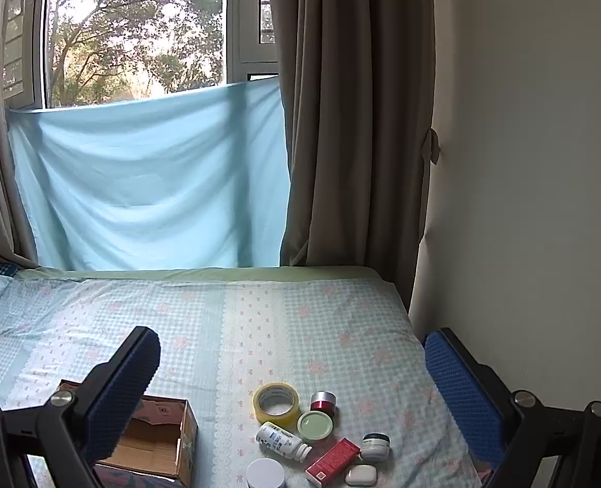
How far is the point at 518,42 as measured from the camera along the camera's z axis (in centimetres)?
47.5

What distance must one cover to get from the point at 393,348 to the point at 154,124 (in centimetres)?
111.5

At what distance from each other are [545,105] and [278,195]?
0.985 metres

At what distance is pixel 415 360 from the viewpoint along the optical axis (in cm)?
74.4

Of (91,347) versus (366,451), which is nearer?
(366,451)

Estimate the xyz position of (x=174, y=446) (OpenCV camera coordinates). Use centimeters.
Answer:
(-25.6, 42.1, 51.9)

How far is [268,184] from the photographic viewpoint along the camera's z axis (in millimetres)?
1211

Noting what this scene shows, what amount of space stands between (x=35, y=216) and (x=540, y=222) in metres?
1.918

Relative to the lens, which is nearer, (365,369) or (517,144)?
(517,144)

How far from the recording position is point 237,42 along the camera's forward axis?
962 mm

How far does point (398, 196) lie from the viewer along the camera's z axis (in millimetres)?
1053

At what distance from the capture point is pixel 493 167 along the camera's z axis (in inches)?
26.49

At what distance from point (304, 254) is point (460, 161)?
24.54 inches

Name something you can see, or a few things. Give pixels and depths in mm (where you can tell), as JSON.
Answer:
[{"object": "empty open cardboard box", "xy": [158, 445], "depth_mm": 514}, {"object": "white-lidded jar", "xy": [267, 476], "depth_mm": 444}, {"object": "white pill bottle", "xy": [284, 441], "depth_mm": 519}, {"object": "wall", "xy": [572, 197]}, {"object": "green-lidded jar", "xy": [315, 425], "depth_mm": 556}, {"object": "red jar", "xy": [324, 401], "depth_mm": 601}]

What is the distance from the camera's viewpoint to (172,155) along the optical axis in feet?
3.628

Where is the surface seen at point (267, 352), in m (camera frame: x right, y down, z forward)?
(-0.085, 0.278, 0.776)

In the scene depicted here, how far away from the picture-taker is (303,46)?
775 mm
